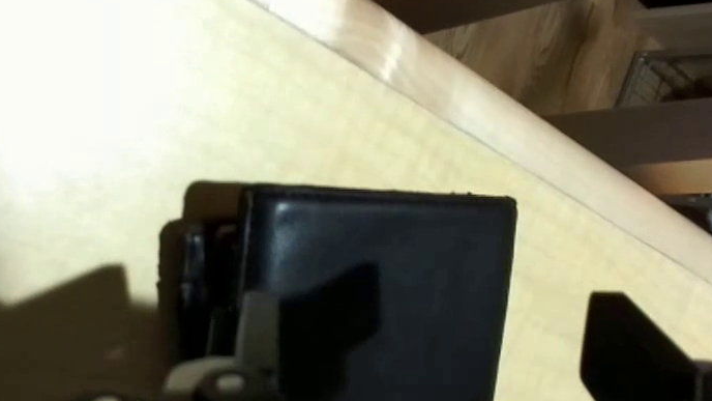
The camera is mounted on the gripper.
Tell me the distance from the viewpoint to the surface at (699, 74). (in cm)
about 156.3 centimetres

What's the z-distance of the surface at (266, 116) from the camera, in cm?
about 22.2 centimetres

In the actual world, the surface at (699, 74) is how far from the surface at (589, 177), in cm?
about 139.5 centimetres

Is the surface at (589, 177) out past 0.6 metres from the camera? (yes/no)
no

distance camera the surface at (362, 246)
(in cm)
about 20.7 centimetres

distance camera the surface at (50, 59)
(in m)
about 0.185 metres

